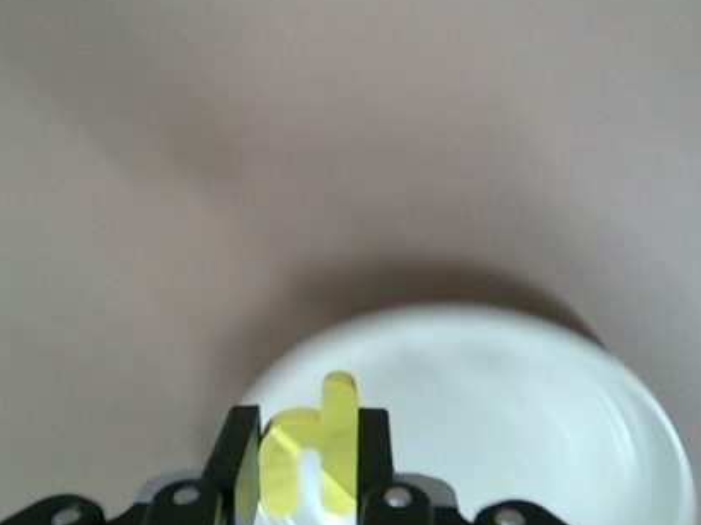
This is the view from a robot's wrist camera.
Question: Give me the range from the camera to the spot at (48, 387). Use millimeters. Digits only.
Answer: 307

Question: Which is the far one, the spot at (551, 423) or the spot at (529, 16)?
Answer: spot at (551, 423)

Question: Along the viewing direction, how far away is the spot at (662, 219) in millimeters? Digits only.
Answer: 253

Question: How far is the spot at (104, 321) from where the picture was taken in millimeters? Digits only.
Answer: 290

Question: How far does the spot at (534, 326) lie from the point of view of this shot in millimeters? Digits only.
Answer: 254

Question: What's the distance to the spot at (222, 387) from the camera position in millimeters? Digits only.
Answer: 299

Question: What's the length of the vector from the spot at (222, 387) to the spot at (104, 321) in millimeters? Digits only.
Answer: 59

